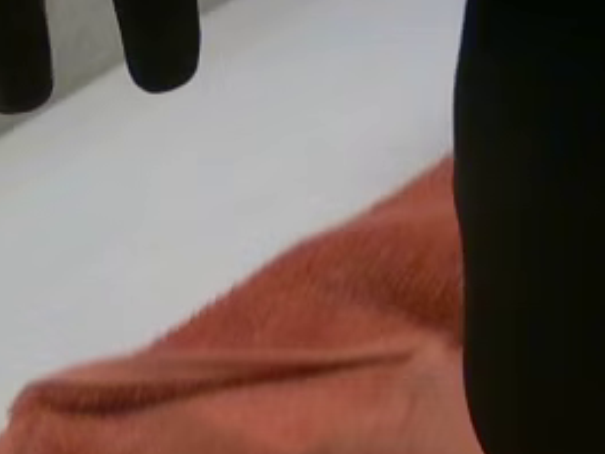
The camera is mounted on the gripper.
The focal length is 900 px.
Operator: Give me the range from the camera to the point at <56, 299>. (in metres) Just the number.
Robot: 0.416
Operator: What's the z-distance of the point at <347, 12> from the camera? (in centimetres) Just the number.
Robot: 69.6
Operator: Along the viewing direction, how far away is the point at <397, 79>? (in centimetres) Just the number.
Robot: 55.4
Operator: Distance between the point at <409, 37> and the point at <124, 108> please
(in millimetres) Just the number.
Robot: 204
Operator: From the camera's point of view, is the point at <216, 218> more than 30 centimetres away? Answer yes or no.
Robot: yes
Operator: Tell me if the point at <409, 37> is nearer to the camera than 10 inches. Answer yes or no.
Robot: no
